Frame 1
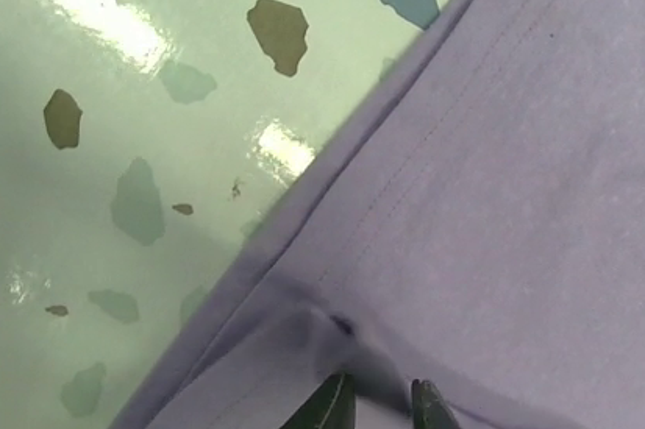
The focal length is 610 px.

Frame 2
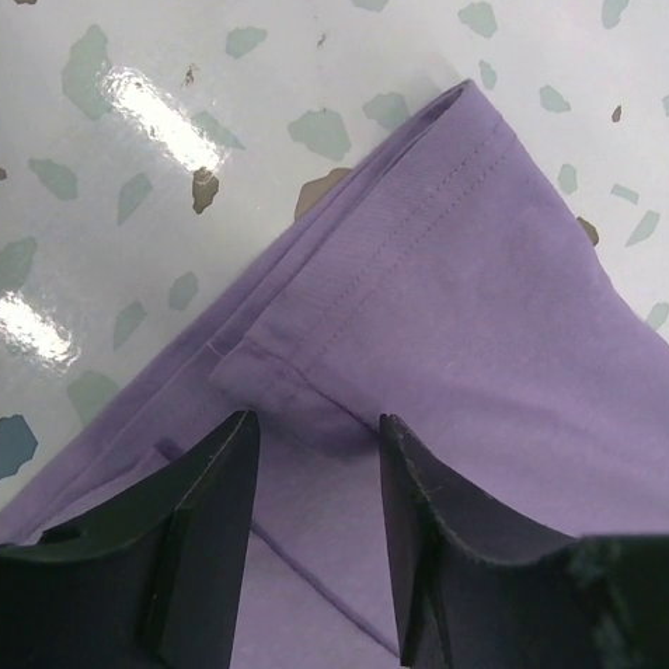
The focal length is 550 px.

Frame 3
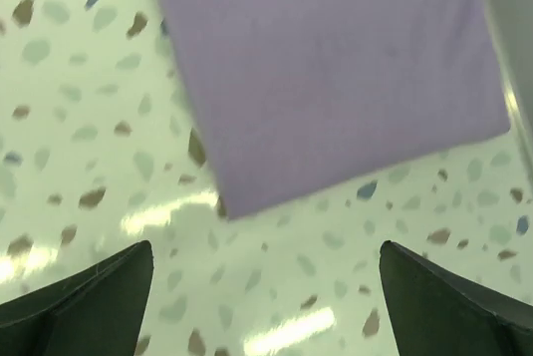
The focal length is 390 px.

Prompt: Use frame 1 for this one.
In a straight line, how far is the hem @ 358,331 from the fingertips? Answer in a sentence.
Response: Distance from the claw tips to the hem @ 358,331 is estimated at 4.5 centimetres.

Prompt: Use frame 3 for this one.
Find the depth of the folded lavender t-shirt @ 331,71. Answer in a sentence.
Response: The picture puts the folded lavender t-shirt @ 331,71 at a depth of 30.5 centimetres.

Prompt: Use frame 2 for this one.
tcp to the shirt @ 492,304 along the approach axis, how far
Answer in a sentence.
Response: The axial distance from the jaws to the shirt @ 492,304 is 4.2 centimetres.

